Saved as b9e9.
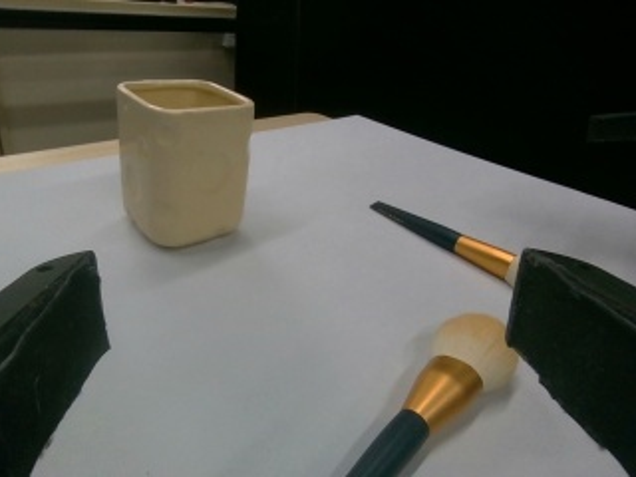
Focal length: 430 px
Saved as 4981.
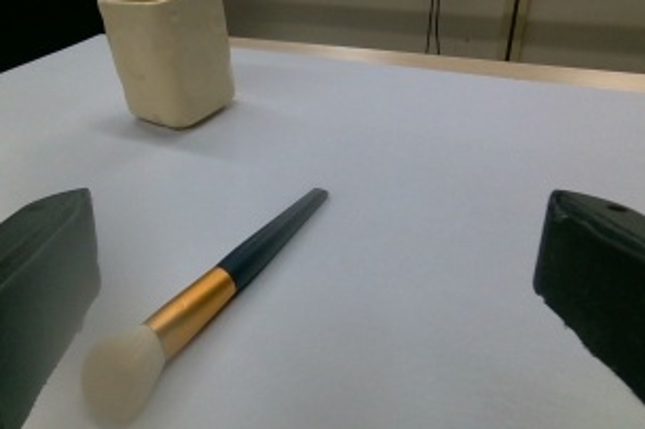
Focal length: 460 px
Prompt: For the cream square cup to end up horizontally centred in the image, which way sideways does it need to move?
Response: Right.

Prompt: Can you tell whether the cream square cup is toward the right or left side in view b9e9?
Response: Left.

